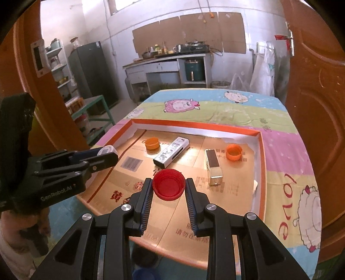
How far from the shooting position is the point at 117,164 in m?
0.254

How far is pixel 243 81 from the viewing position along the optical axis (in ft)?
3.289

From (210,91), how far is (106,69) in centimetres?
263.0

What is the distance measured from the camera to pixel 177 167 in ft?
0.723

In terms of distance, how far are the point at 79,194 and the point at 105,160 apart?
141 millimetres

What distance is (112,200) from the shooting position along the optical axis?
0.643 feet

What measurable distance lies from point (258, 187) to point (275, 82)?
4.651 feet

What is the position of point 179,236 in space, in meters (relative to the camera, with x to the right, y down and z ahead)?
(0.012, 0.112, 0.140)

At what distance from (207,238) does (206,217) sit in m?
0.094

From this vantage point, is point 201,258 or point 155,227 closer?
point 201,258

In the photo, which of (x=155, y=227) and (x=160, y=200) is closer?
(x=155, y=227)

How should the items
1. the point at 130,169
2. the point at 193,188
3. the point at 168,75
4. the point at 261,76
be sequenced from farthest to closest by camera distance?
the point at 168,75 → the point at 261,76 → the point at 130,169 → the point at 193,188

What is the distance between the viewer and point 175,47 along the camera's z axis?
1.577 metres

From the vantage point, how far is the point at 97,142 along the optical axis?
33.8 cm

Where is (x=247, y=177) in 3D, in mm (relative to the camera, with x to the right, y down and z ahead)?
(119, 46, 178)

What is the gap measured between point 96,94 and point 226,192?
105.62 inches

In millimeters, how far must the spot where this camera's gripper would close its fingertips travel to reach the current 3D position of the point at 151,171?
102

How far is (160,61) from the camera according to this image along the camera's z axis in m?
1.424

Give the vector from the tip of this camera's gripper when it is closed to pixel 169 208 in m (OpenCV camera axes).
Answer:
(-0.002, 0.048, 0.043)

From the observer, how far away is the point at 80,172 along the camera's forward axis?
10.6 centimetres

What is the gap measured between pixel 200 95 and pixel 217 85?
1.395 meters

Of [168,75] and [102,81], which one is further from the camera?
[102,81]

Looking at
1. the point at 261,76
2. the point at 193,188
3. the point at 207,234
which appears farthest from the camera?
the point at 261,76

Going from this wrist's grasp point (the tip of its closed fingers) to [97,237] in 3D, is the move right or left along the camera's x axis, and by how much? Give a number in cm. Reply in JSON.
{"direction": "left", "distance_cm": 4.4}

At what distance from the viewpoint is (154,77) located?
1771 millimetres

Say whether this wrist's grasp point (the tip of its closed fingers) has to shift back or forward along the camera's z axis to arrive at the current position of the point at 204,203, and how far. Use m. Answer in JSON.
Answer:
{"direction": "back", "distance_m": 0.047}

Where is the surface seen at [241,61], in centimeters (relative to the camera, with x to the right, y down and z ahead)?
(97.0, -118.3, 134.9)
